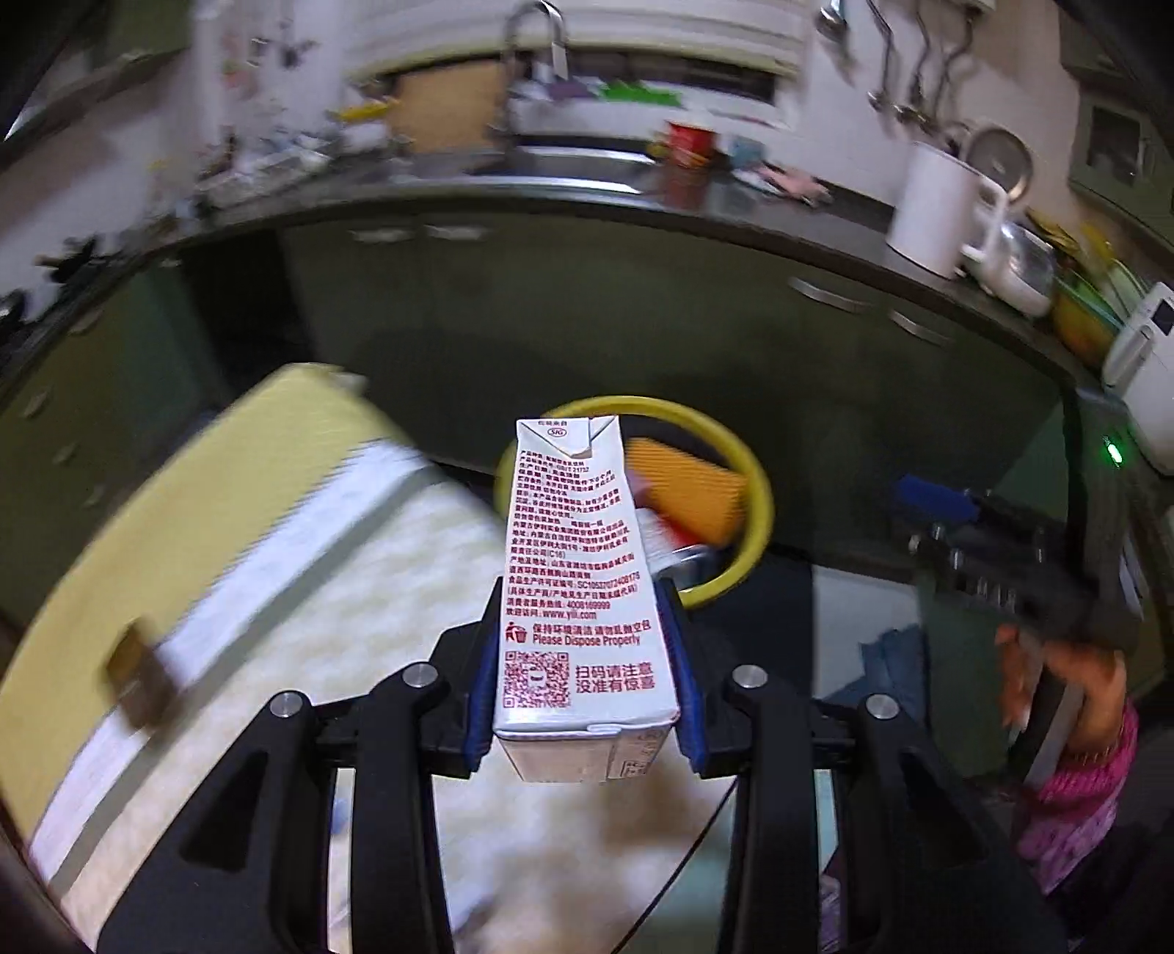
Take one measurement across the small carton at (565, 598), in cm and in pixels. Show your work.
Actual span ≈ 3.6 cm
Endpoints: (502, 598), (654, 598)
Span in pixels = 654 - 502 = 152 px
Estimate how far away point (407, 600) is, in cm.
26.0
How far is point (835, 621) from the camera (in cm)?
102.3
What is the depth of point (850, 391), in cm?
71.1
